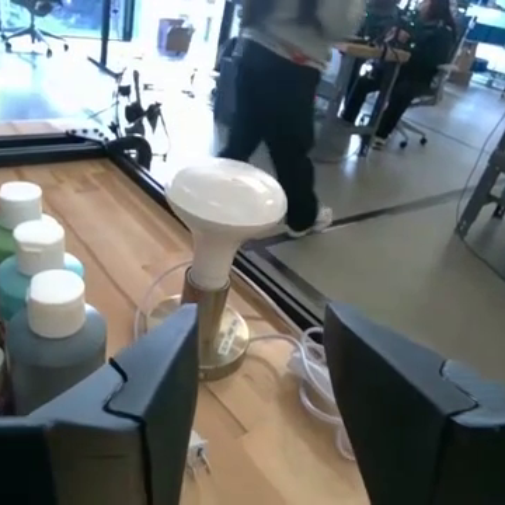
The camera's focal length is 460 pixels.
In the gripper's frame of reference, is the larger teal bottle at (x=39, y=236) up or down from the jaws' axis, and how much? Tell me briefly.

It's 26 millimetres down in the gripper's frame.

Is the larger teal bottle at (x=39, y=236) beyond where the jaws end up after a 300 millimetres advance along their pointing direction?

No.

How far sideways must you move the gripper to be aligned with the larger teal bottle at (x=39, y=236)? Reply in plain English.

114 millimetres left to line up with the larger teal bottle at (x=39, y=236).

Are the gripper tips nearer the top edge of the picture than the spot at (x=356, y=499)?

Yes.

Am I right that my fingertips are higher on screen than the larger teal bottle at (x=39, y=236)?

No.

